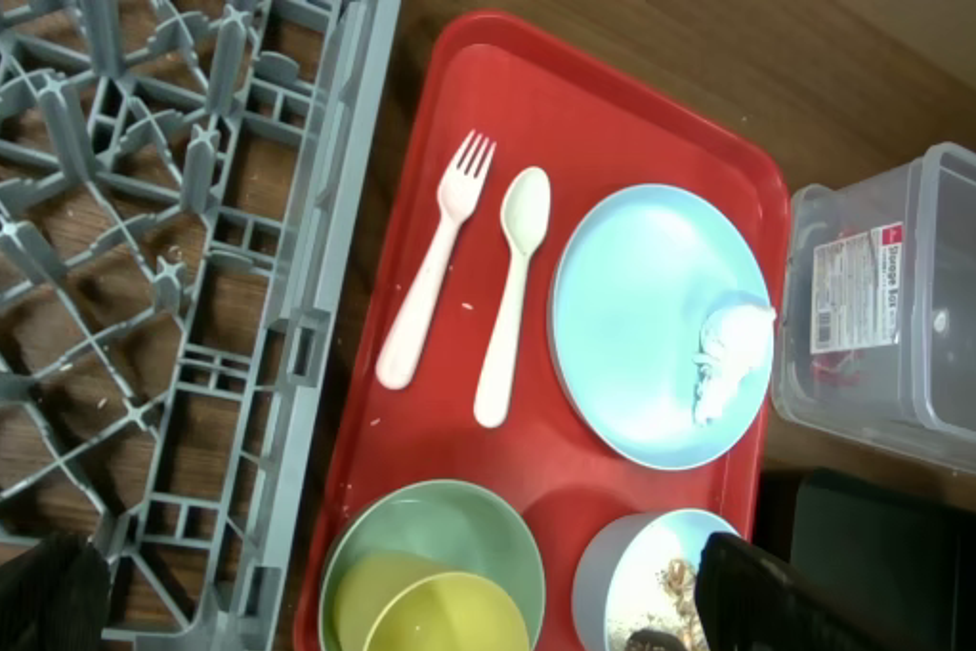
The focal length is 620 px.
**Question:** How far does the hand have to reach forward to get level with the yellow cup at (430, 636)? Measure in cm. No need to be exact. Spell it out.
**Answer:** fourteen centimetres

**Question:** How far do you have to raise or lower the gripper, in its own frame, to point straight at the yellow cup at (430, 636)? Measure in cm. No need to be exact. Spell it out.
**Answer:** down twenty centimetres

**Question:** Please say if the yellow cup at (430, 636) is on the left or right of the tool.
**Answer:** right

